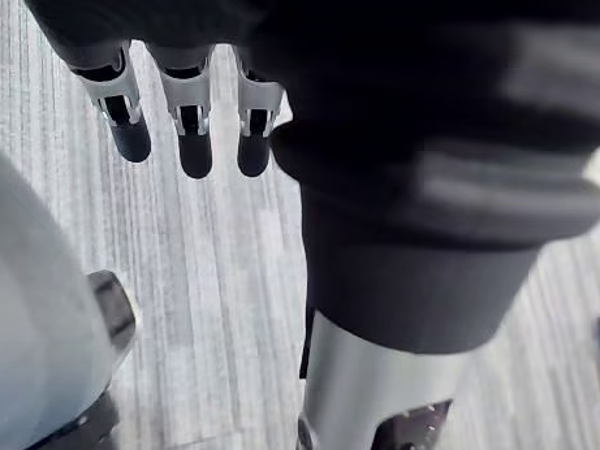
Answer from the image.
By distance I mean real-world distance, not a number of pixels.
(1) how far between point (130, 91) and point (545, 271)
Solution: roughly 98.5cm
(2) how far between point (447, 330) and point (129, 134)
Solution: roughly 13.1cm
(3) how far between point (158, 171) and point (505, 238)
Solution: roughly 43.8cm
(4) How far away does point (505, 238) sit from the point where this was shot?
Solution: roughly 6.3cm
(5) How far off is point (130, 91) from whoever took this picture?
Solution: roughly 13.3cm
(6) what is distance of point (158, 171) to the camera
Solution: roughly 44.8cm
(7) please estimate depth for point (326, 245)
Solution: roughly 7.1cm
